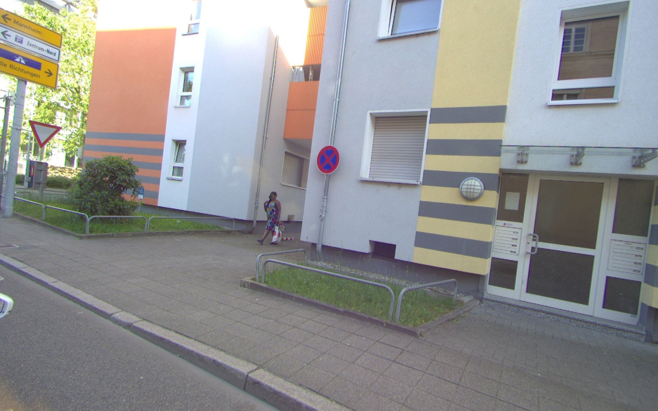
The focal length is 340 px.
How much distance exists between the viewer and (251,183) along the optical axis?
466 inches

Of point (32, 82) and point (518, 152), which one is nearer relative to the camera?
point (518, 152)

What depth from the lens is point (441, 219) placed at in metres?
6.08

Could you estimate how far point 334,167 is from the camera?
7.02m

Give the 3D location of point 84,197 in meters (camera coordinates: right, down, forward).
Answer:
(-6.64, -0.44, 9.11)

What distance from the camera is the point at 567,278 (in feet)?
18.1

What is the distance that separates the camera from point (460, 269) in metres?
5.91

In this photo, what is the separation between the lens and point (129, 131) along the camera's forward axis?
1466cm

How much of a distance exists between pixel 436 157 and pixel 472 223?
1.32 metres

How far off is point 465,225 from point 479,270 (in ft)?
2.55

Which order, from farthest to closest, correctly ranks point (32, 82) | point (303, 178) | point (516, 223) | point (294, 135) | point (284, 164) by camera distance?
1. point (303, 178)
2. point (284, 164)
3. point (294, 135)
4. point (32, 82)
5. point (516, 223)

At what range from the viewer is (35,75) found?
377 inches

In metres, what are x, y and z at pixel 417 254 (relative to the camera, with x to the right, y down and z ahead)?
(1.61, 0.72, 6.29)

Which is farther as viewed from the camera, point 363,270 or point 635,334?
point 363,270

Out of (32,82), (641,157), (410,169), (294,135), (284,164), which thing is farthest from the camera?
(284,164)

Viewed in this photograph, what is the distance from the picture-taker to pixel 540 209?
5691 millimetres

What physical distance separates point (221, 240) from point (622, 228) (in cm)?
904

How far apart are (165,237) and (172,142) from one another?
575cm

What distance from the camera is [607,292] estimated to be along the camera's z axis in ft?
17.2

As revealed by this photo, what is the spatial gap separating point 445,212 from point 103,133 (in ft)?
52.4

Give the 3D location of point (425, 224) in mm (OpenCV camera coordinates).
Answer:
(1762, 175, 6276)

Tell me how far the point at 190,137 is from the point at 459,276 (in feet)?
36.7

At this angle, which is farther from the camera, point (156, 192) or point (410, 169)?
point (156, 192)
